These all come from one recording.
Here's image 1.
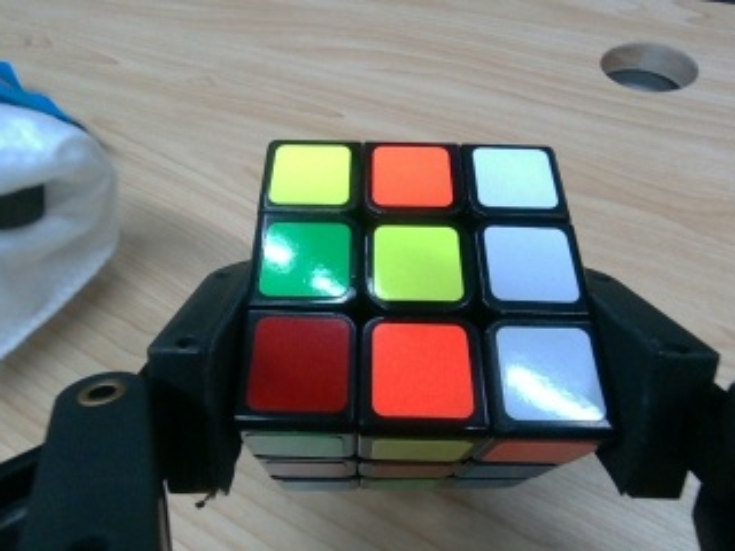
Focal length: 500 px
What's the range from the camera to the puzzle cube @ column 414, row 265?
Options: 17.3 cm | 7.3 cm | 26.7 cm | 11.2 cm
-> 7.3 cm
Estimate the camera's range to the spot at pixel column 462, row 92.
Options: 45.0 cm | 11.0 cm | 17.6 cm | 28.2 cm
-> 28.2 cm
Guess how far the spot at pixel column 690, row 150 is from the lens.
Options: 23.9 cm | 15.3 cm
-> 23.9 cm
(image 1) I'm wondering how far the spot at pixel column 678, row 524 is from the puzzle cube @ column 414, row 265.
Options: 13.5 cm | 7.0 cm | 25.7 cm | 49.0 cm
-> 13.5 cm
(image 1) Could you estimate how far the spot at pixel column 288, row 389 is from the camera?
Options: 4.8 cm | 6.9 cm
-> 6.9 cm
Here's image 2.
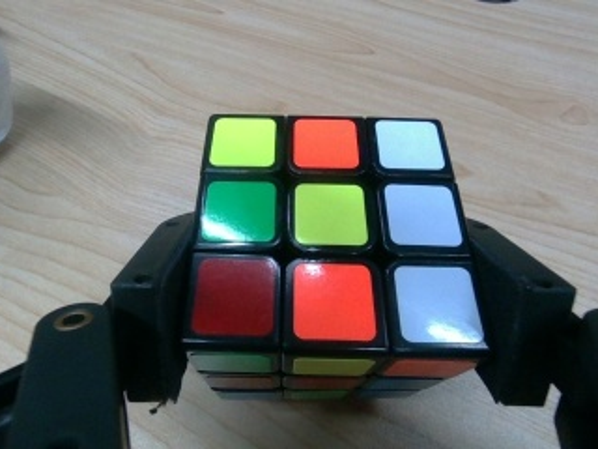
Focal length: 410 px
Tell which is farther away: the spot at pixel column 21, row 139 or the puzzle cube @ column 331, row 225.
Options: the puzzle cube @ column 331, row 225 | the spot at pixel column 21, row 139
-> the spot at pixel column 21, row 139
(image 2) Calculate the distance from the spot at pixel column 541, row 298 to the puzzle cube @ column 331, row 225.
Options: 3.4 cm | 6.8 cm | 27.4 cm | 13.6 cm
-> 3.4 cm
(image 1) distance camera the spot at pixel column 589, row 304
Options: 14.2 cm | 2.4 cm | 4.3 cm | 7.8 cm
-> 7.8 cm
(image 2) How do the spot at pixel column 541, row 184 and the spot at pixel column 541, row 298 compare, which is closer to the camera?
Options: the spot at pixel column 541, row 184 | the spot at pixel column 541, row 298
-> the spot at pixel column 541, row 298
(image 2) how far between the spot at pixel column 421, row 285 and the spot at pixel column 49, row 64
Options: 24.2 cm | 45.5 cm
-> 24.2 cm
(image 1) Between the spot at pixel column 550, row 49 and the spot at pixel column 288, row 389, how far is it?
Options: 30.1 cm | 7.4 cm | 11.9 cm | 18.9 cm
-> 30.1 cm
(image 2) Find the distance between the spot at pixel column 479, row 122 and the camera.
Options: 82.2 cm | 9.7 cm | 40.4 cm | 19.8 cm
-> 19.8 cm
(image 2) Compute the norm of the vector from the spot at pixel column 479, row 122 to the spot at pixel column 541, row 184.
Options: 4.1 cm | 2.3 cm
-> 4.1 cm
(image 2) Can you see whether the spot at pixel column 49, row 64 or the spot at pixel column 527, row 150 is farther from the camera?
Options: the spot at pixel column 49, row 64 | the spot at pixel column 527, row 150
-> the spot at pixel column 49, row 64
